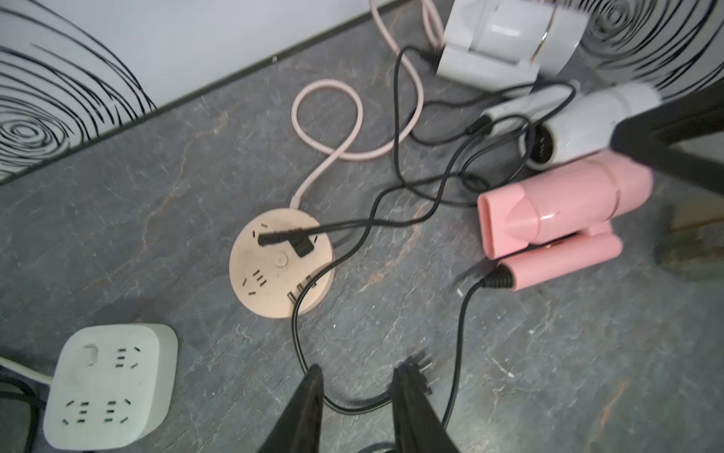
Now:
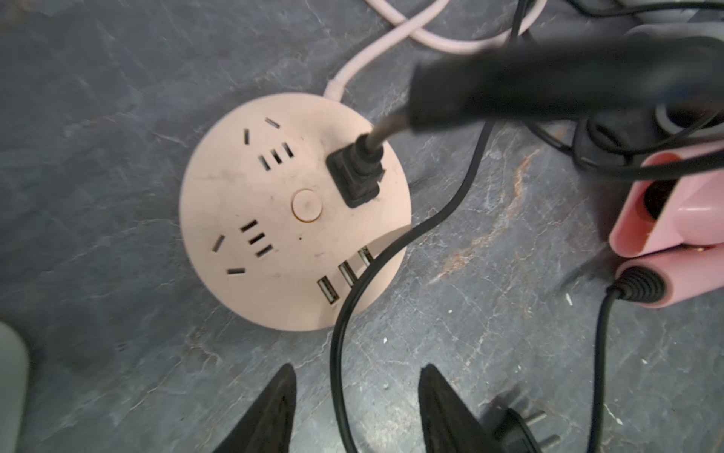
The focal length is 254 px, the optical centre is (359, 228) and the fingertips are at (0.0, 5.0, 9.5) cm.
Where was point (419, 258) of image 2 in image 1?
[352, 277]
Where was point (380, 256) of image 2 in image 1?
[313, 279]
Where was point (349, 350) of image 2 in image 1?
[314, 332]
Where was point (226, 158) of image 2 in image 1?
[245, 245]
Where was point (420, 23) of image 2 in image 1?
[342, 150]
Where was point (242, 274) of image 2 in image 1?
[254, 294]
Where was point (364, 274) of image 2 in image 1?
[306, 287]
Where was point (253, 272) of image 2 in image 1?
[259, 293]
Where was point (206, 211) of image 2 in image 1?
[239, 269]
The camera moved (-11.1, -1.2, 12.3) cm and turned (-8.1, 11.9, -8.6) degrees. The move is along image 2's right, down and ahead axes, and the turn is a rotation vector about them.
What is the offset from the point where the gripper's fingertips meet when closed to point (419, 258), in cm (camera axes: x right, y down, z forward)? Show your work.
In image 1: (352, 277)
Lens distortion: small
Without the rotation = (352, 277) rotated by (8.1, -11.9, 8.6) degrees = (294, 236)
Disparity in x = 294 − 419 = -125 px
Pixels from centre = 294 − 359 = -65 px
Depth = (focal length × move right − pixels from centre × move ahead) ÷ disparity = (254 × (-11.1) − (-65) × 12.3) ÷ (-125) = (-2819.4 − (-799.5)) ÷ (-125) = -2019.9 ÷ (-125) = 16.2 cm
Right of the camera ≈ 3.8 cm
Down from the camera ≈ 1.7 cm
From the fingertips = (right, down, depth) − fingertips = (3.8, 1.7, 16.2) − (0.0, 5.0, 9.5) = (3.8, -3.3, 6.7) cm
Between the fingers? no
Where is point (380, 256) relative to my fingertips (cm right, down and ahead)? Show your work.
In image 1: (313, 279)
Lens distortion: small
Without the rotation = (313, 279) rotated by (8.1, -11.9, 8.6) degrees = (252, 233)
Disparity in x = 252 − 380 = -128 px
Pixels from centre = 252 − 359 = -107 px
Depth = (focal length × move right − pixels from centre × move ahead) ÷ disparity = (254 × (-11.1) − (-107) × 12.3) ÷ (-128) = (-2819.4 − (-1316.1)) ÷ (-128) = -1503.3 ÷ (-128) = 11.7 cm
Right of the camera = (x − centre x) × depth ÷ focal length = (380 − 359) × 11.7 ÷ 254 = 1.0 cm
Down from the camera = (y − centre y) × depth ÷ focal length = (256 − 228) × 11.7 ÷ 254 = 1.3 cm
From the fingertips = (right, down, depth) − fingertips = (1.0, 1.3, 11.7) − (0.0, 5.0, 9.5) = (1.0, -3.7, 2.2) cm
Between the fingers? no
